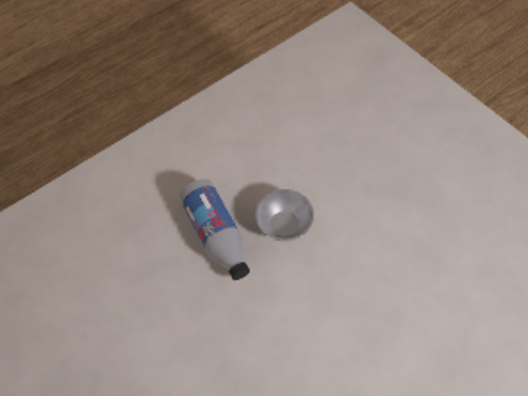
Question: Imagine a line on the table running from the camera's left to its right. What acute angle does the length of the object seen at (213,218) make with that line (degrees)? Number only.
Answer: 62

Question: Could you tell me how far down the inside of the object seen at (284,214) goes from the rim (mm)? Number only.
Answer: 32

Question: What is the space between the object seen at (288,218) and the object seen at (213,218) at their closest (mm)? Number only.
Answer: 30

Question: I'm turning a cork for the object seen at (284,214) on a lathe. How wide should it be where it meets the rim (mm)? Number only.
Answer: 87

